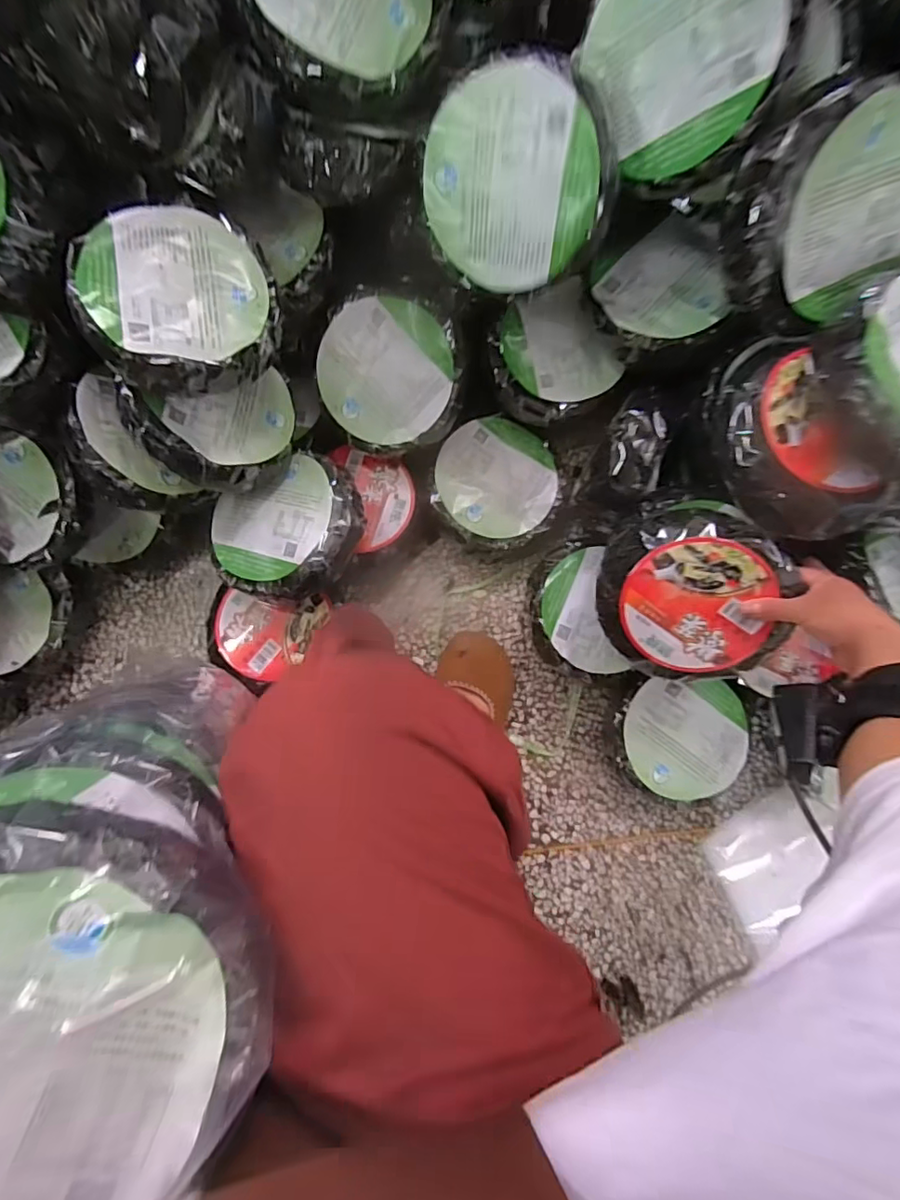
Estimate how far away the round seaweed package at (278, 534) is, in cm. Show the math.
Edge pixels: (211, 524), (364, 524)
Real span ≈ 16.7 cm
Span in pixels = 364 - 211 = 153 px
Focal length ≈ 550 px
Distance = focal length × real span / span in pixels = 550 × 16.7 / 153 = 60.0 cm
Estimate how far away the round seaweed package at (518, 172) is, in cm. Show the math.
Edge pixels: (519, 50), (519, 295)
Real span ≈ 21.1 cm
Span in pixels = 295 - 50 = 245 px
Distance = focal length × real span / span in pixels = 550 × 21.1 / 245 = 47.4 cm
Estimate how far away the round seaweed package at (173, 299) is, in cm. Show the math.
Edge pixels: (67, 299), (276, 299)
Real span ≈ 19.3 cm
Span in pixels = 276 - 67 = 209 px
Distance = focal length × real span / span in pixels = 550 × 19.3 / 209 = 50.8 cm
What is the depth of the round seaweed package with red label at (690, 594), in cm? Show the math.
Edge pixels: (596, 589), (804, 589)
Real span ≈ 20.8 cm
Span in pixels = 804 - 596 = 208 px
Distance = focal length × real span / span in pixels = 550 × 20.8 / 208 = 55.0 cm
